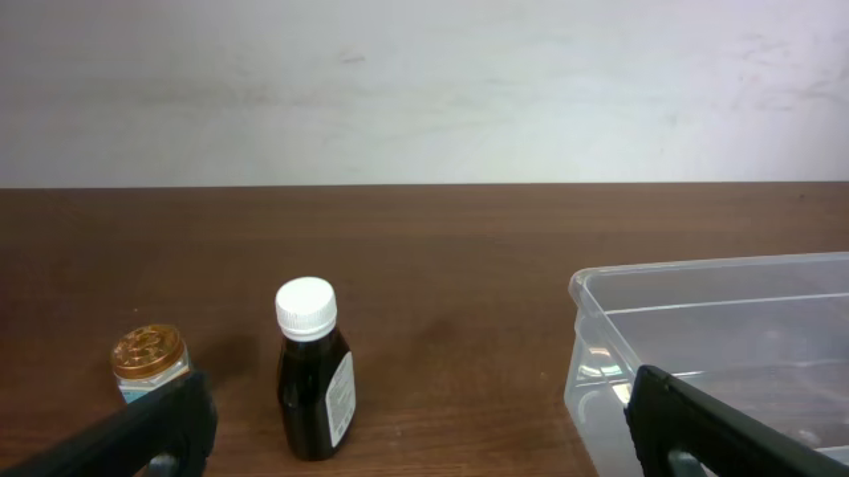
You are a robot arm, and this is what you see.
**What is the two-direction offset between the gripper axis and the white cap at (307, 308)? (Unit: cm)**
5.8 cm to the left, 5.1 cm down

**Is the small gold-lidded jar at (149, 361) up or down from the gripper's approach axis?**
down

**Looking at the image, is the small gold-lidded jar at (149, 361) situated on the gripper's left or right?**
left

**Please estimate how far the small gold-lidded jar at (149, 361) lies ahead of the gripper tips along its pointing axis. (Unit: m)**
0.126 m

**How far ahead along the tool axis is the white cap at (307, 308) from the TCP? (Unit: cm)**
10.5 cm

